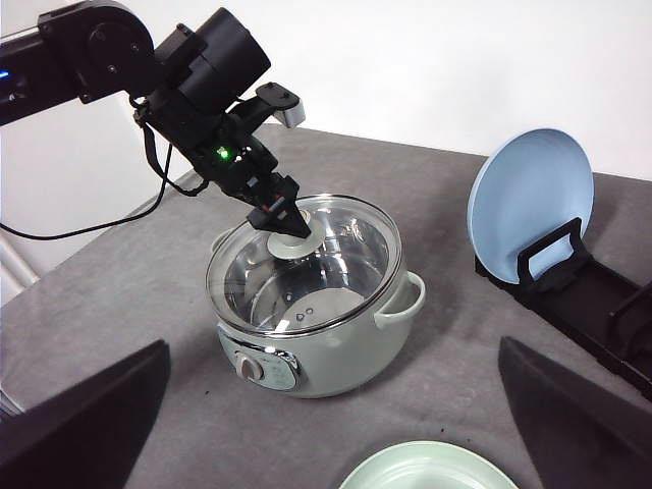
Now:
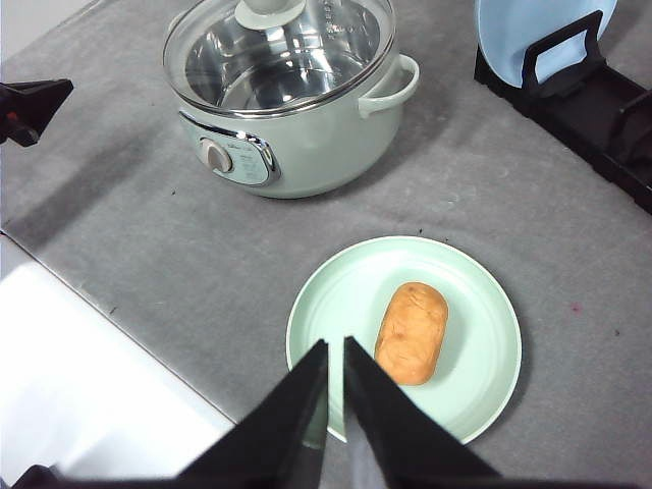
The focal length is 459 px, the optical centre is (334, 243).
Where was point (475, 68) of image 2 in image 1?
[475, 263]
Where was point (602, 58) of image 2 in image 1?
[589, 254]
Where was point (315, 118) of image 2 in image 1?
[337, 334]
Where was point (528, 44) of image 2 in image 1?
[519, 248]
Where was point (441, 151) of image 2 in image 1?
[454, 344]
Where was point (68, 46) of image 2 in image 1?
[118, 248]
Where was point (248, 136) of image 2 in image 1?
[277, 350]
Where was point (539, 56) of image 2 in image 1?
[530, 259]
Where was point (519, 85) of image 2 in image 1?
[516, 281]
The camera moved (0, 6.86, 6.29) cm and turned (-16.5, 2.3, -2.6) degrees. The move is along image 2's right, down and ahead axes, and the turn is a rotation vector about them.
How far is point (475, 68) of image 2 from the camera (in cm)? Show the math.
Same point in image 1: (475, 263)
Lens distortion: small
Without the rotation = (475, 263) rotated by (16.5, -2.3, 2.6) degrees = (461, 135)
Parallax in y = 135 - 68 = 67 px
Pixels from centre = 135 - 243 = -108 px
Depth = (focal length * move down - pixels from centre * move ahead) / parallax = (459 * 6.86 - (-108) * 6.29) / 67 = (3148.74 - (-679.32)) / 67 = 3828.06 / 67 = 57.1 cm
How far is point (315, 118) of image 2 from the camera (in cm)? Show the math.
Same point in image 1: (337, 334)
Lens distortion: small
Without the rotation = (337, 334) rotated by (16.5, -2.3, 2.6) degrees = (317, 200)
Parallax in y = 200 - 118 = 82 px
Pixels from centre = 200 - 243 = -43 px
Depth = (focal length * move down - pixels from centre * move ahead) / parallax = (459 * 6.86 - (-43) * 6.29) / 82 = (3148.74 - (-270.47)) / 82 = 3419.21 / 82 = 41.7 cm
